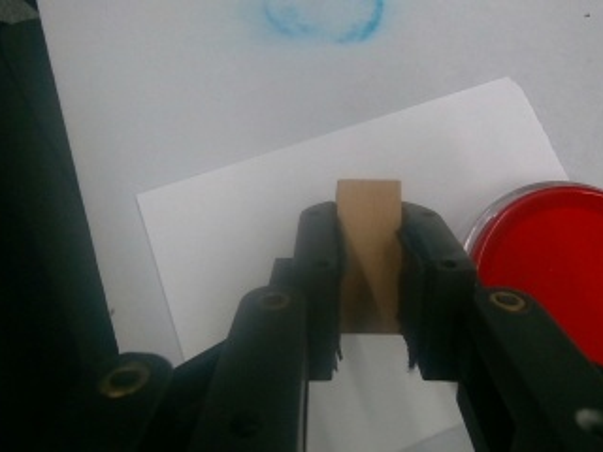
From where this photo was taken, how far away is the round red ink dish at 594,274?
122 millimeters
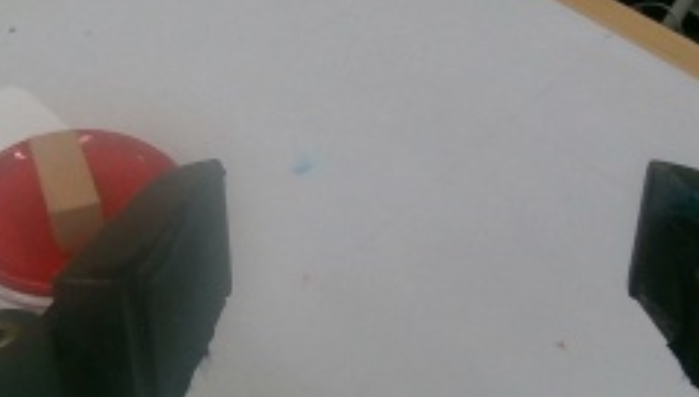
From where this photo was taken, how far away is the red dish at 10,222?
221 millimeters
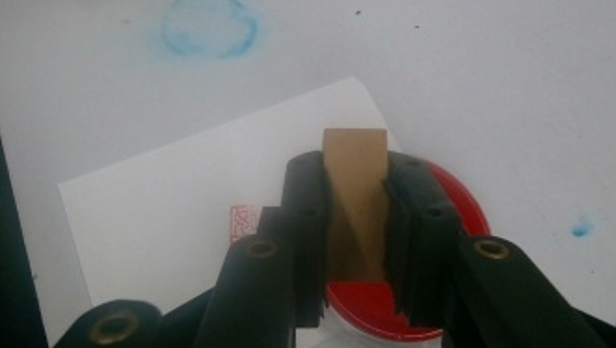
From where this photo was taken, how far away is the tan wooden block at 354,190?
95 millimeters
